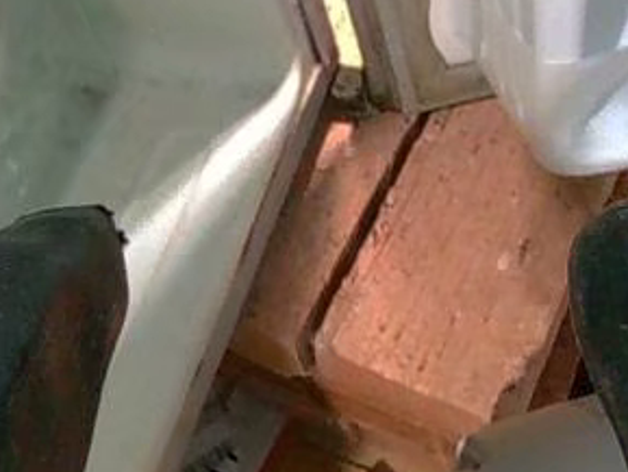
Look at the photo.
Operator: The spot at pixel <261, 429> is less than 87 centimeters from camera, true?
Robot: Yes.
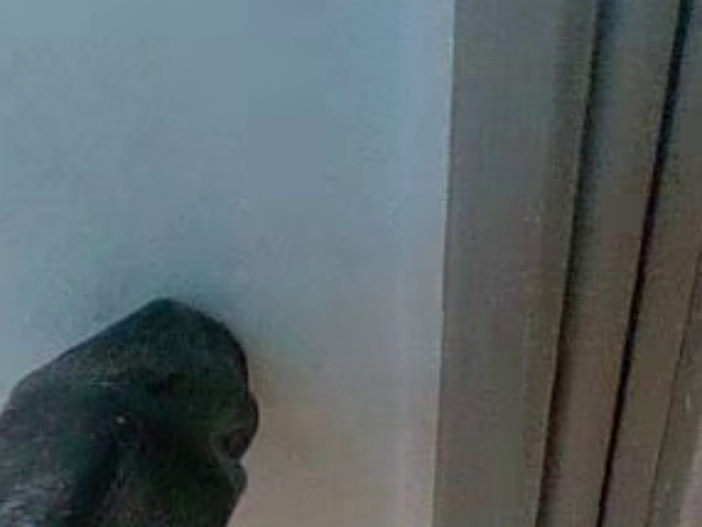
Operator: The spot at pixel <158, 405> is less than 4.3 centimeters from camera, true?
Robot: No.
